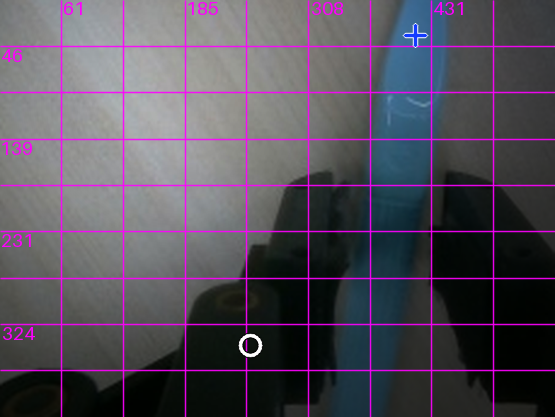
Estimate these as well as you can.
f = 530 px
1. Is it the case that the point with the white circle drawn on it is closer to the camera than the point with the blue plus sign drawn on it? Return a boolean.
True
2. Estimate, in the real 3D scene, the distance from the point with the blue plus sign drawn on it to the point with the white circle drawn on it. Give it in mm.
64
